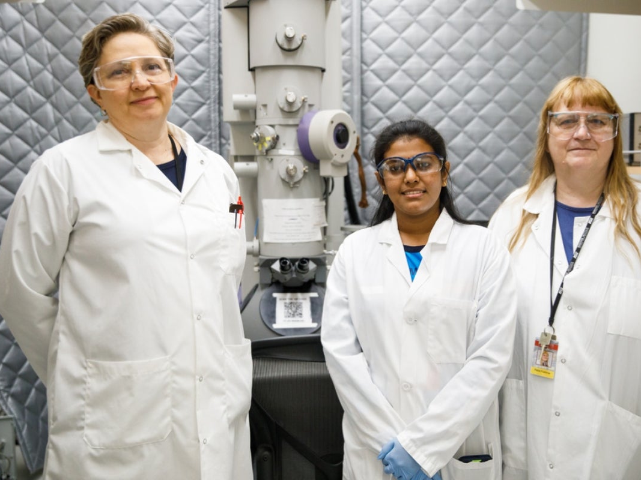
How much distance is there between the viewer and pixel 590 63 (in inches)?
108

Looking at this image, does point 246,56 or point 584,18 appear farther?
point 584,18

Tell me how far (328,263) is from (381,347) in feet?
2.85

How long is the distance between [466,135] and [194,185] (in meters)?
1.75

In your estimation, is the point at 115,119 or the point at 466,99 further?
the point at 466,99

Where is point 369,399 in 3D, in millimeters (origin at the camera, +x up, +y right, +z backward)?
(-343, 106, -1297)

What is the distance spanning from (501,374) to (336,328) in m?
0.37

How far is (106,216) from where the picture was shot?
4.05ft

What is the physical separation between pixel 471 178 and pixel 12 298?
2073mm

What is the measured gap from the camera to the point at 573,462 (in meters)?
1.33

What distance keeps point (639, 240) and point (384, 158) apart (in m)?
0.61

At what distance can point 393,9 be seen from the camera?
8.79 feet

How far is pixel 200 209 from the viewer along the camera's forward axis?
52.5 inches

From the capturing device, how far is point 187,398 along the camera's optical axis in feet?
4.17

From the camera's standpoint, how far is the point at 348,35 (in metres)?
2.65

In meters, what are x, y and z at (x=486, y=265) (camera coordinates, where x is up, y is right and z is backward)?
(-0.06, 0.37, -1.35)

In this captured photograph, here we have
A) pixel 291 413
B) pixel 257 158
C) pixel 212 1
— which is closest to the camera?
pixel 291 413

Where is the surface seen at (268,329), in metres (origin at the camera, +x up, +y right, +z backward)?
(-0.27, -0.15, -1.80)

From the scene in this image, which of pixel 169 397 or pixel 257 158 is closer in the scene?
pixel 169 397

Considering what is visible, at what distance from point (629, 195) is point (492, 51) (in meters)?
1.52

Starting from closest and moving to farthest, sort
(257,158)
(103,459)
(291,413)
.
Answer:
(103,459)
(291,413)
(257,158)

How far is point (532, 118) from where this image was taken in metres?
2.79

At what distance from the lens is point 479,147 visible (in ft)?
9.14
